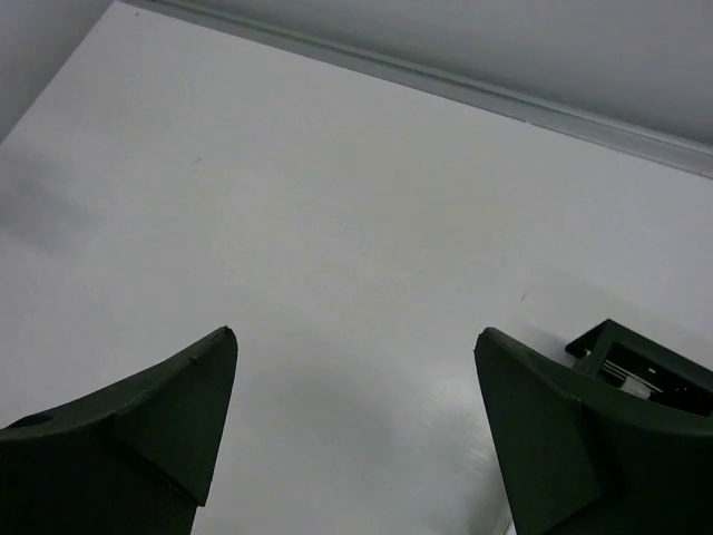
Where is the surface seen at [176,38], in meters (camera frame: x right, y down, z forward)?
(-0.311, -0.387, 0.716)

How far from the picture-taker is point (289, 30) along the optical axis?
0.690 metres

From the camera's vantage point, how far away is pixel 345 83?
62.5 centimetres

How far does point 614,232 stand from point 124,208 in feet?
2.090

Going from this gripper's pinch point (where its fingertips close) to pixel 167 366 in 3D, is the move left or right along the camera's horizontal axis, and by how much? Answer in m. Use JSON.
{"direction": "left", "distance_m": 0.045}

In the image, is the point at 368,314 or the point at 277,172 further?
the point at 277,172

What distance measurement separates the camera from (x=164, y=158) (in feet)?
2.084

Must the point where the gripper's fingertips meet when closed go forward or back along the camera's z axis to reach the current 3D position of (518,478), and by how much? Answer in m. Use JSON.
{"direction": "back", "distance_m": 0.038}

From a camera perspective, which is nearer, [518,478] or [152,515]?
[152,515]

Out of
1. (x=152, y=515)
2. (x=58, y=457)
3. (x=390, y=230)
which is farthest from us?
(x=390, y=230)

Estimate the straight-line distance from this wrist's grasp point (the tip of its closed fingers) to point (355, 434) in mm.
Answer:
352

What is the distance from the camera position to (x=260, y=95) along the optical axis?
0.644 m

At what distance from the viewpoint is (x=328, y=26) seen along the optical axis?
0.651m

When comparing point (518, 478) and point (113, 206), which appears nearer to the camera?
point (518, 478)

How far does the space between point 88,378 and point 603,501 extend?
0.613m

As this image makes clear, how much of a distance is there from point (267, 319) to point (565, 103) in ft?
1.542

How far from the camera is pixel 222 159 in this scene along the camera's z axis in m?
0.616

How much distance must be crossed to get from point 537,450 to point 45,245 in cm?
72.4

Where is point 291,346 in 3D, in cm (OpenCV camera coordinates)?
(-8.5, 8.5, 51.0)

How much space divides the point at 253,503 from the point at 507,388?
433 millimetres

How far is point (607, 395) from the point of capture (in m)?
0.088

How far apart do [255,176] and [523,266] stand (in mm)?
365

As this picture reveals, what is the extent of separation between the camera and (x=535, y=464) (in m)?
0.100

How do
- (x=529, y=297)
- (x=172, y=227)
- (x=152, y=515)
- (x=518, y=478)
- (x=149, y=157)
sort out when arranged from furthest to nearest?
(x=149, y=157)
(x=172, y=227)
(x=529, y=297)
(x=518, y=478)
(x=152, y=515)

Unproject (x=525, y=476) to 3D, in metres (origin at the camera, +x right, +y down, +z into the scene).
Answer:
(0.039, 0.050, 0.106)

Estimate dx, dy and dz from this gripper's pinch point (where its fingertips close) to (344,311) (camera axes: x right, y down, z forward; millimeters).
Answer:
(-20, 23, 364)

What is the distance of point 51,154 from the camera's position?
677 mm
